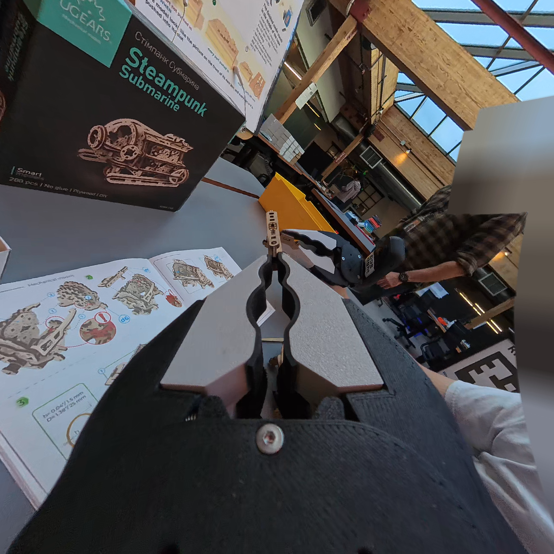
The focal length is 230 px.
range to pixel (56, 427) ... 13cm
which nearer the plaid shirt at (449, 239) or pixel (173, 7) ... pixel (173, 7)
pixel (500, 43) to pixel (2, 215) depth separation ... 419cm
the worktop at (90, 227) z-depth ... 23cm
